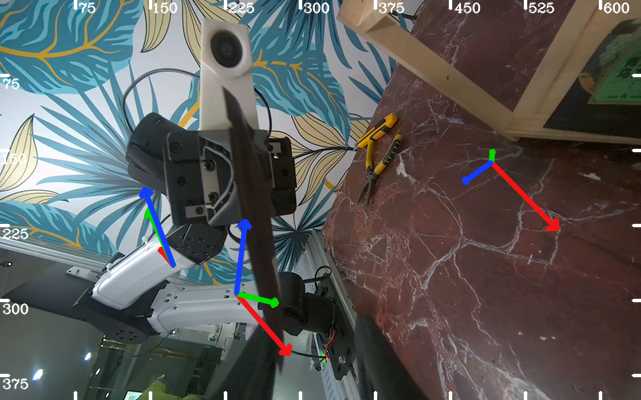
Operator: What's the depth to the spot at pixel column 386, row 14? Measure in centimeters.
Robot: 15.6 cm
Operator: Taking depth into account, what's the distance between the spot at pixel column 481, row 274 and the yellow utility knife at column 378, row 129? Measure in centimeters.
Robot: 36.0 cm
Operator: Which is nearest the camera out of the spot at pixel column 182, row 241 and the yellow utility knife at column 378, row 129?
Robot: The spot at pixel column 182, row 241
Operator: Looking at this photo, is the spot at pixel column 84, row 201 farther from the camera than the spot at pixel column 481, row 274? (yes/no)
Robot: Yes
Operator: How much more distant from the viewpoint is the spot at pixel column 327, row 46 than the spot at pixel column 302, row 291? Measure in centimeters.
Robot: 19.5 cm
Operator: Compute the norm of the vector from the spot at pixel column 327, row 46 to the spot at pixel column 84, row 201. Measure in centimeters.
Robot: 75.1 cm
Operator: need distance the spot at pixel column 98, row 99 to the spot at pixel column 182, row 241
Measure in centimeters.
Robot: 51.5 cm
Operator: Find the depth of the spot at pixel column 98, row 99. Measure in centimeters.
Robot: 53.4 cm
